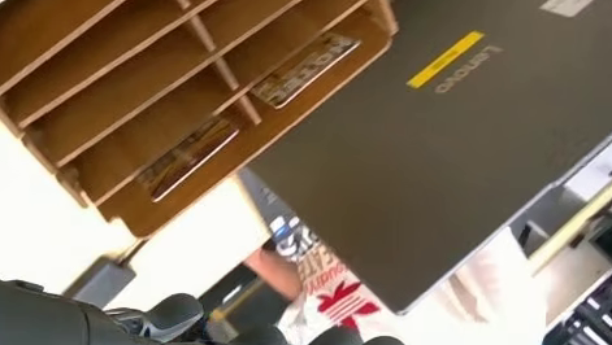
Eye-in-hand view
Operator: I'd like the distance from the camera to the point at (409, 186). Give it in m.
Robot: 0.381
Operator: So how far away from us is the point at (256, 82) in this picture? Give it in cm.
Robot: 29.9
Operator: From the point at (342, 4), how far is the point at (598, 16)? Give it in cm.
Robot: 22.2
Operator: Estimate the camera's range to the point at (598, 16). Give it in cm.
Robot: 42.3
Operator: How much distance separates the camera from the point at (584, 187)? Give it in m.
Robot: 2.551
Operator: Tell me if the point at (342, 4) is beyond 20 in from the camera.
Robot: No
